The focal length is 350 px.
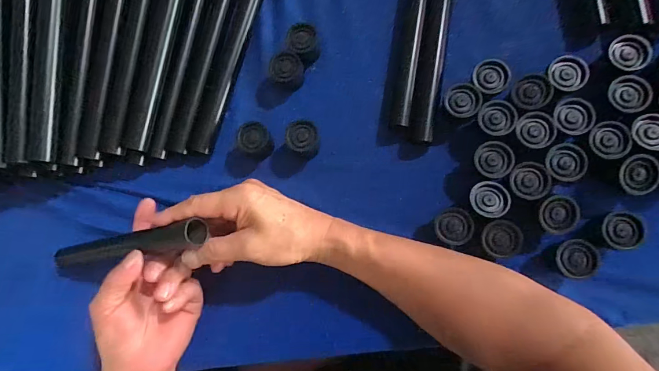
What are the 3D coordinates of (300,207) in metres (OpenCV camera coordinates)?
(-0.027, 0.020, 0.318)

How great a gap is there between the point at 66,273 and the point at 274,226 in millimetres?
279

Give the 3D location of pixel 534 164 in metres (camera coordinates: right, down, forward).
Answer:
(0.190, -0.019, 0.325)

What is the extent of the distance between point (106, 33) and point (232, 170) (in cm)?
21.0

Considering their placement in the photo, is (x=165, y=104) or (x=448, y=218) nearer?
(x=448, y=218)

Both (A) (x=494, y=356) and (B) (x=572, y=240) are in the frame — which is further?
(B) (x=572, y=240)

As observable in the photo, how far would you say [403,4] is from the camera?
1.268 ft

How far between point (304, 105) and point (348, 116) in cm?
5.3

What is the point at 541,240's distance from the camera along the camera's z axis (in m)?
0.32

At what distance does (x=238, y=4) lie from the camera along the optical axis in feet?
1.33

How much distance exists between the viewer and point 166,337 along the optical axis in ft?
1.08

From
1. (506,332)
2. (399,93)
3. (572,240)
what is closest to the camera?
(506,332)

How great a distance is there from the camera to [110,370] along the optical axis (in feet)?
1.02

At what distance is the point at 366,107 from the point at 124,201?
0.31 meters

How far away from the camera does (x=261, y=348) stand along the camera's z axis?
18.60 inches

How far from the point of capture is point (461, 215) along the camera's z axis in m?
0.33

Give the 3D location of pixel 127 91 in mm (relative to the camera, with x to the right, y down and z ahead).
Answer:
(-224, -104, 388)

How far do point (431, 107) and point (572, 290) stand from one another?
0.48 metres

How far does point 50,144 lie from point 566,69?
529 mm

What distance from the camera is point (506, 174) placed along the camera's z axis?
0.33 meters

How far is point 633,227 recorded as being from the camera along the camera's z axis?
0.30 m

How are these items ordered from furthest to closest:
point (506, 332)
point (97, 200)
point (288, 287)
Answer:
point (288, 287) → point (97, 200) → point (506, 332)

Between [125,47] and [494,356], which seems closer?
[494,356]
